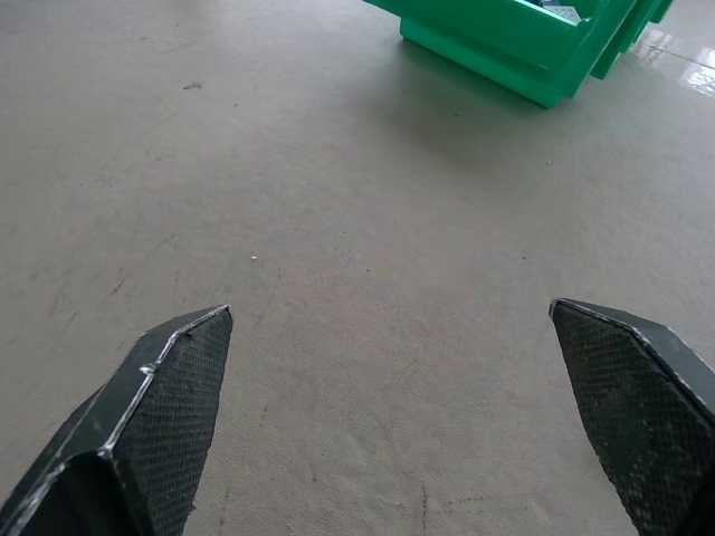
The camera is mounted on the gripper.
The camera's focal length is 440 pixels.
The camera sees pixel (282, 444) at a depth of 123 mm.
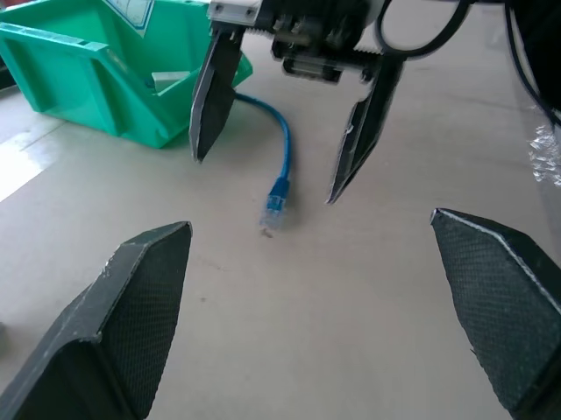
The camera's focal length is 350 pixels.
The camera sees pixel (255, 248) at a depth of 196 mm.
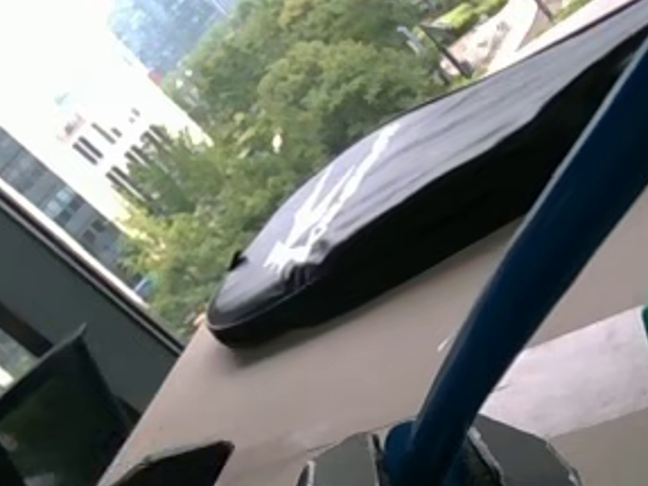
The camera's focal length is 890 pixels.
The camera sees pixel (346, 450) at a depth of 86 mm.
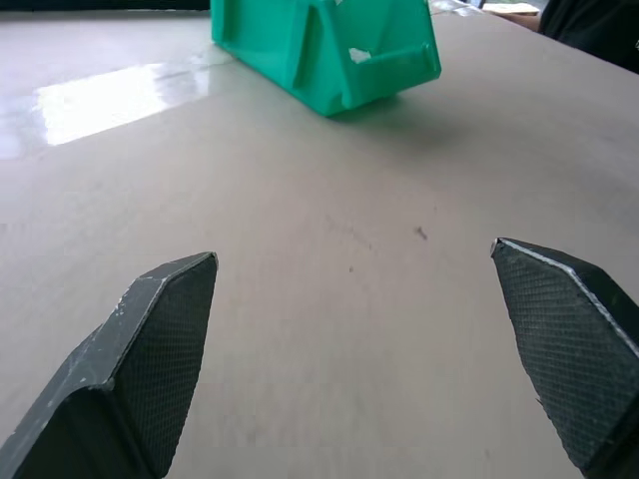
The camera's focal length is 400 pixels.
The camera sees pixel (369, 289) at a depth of 186 mm.
